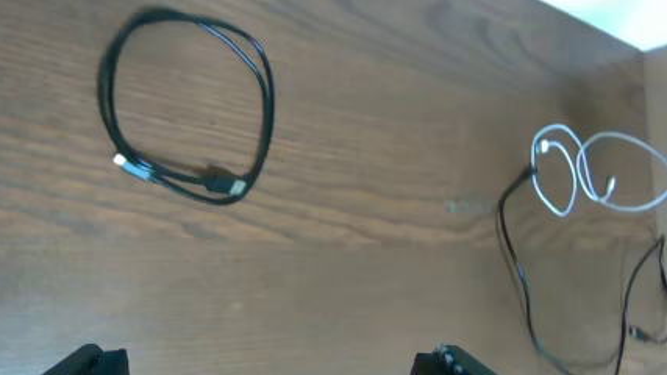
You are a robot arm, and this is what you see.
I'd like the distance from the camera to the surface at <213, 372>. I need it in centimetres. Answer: 38.4 centimetres
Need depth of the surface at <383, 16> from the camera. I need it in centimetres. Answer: 55.1 centimetres
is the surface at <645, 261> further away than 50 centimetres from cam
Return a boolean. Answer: True
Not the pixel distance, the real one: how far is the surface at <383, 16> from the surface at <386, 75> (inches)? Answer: 2.6 inches
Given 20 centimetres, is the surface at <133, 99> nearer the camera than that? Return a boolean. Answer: False
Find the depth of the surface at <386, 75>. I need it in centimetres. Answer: 54.5 centimetres
